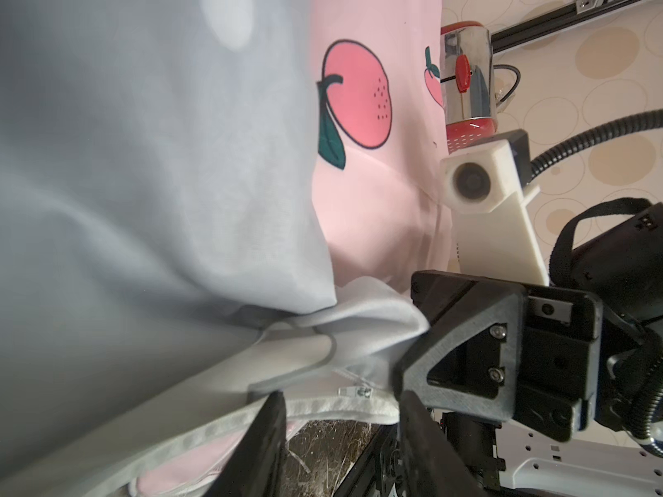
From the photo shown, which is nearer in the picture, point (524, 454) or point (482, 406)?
point (482, 406)

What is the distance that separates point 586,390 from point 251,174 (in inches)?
6.76

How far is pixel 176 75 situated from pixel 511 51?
2.976ft

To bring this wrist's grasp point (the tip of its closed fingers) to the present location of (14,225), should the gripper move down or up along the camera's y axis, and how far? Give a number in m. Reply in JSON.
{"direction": "up", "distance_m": 0.054}

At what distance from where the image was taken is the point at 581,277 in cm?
18.4

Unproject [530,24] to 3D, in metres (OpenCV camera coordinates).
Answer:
(0.472, -0.498, 0.638)

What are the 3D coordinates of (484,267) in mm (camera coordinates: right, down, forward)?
(98, 11, 174)

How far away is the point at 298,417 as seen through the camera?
0.345ft

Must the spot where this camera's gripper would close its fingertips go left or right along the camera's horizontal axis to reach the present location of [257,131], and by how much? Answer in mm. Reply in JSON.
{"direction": "left", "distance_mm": 20}

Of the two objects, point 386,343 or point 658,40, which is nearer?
point 386,343

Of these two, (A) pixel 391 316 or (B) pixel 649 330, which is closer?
(A) pixel 391 316

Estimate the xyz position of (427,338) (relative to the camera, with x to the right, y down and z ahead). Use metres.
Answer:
(0.045, 0.040, 0.128)

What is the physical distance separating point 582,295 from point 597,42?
0.798m

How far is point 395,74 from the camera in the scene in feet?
0.541

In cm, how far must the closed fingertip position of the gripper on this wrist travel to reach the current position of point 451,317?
7.2

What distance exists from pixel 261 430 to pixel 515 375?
13.4cm

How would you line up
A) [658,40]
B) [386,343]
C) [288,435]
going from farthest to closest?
[658,40] > [288,435] > [386,343]

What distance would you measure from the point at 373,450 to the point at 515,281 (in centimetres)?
32.0

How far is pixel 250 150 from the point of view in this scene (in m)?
0.062

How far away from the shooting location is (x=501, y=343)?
13.8cm

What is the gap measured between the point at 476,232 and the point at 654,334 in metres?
0.125

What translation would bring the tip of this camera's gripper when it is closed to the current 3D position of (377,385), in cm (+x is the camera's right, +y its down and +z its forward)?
(1.6, 0.4, 2.1)

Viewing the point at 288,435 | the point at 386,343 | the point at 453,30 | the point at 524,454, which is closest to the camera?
the point at 386,343

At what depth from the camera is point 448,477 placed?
0.198 feet

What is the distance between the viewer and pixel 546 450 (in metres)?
0.333

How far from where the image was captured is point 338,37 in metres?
0.123

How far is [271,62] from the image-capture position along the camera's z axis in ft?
0.198
